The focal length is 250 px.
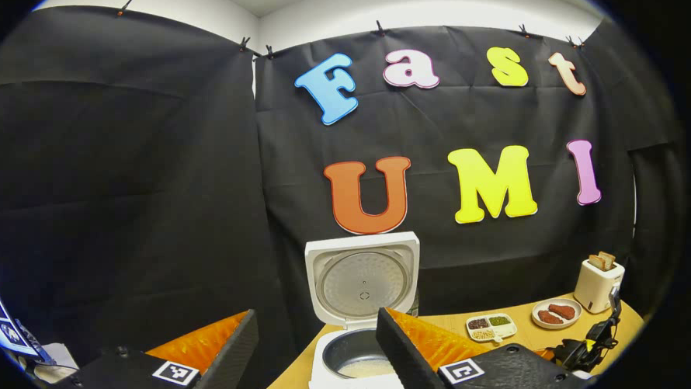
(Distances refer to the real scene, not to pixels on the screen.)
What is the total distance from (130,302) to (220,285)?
317 mm

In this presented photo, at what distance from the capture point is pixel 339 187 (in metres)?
0.895

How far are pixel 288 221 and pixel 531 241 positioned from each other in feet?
3.057

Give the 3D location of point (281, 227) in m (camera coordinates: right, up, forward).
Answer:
(-0.247, -0.143, 0.929)

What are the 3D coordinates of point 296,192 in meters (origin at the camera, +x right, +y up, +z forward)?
(-0.187, 0.007, 0.929)

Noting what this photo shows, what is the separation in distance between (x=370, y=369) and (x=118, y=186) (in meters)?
0.801

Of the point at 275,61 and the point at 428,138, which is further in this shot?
the point at 275,61

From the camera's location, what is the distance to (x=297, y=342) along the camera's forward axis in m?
0.889

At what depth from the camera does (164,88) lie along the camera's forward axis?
555mm

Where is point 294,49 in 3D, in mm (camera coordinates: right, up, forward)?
(-219, 777, 959)

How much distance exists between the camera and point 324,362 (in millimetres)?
375

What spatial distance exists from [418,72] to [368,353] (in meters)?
1.077

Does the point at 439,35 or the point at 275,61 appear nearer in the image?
the point at 439,35

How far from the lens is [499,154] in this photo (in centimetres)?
75.4

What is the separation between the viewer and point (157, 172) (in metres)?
0.555

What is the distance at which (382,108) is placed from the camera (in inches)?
34.93

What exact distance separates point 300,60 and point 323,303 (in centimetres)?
107.3

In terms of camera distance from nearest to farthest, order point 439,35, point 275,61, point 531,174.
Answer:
point 531,174
point 439,35
point 275,61

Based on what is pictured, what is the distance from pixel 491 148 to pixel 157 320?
1.242 meters

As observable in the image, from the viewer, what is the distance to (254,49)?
97.6 cm

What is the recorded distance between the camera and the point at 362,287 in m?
0.492

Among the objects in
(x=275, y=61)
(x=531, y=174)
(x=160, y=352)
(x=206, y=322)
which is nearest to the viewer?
(x=160, y=352)

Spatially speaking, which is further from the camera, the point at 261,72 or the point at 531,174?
the point at 261,72
